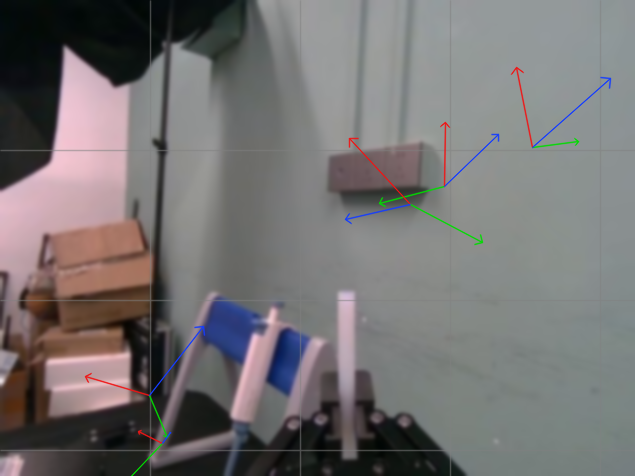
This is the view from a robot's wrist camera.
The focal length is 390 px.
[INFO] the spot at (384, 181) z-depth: 80 centimeters
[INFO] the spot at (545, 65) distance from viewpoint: 60 centimeters
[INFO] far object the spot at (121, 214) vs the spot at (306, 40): the spot at (121, 214)
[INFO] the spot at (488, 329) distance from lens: 66 centimeters
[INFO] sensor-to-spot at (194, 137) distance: 163 centimeters
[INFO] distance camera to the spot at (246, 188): 129 centimeters
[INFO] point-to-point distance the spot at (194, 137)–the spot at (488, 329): 140 centimeters
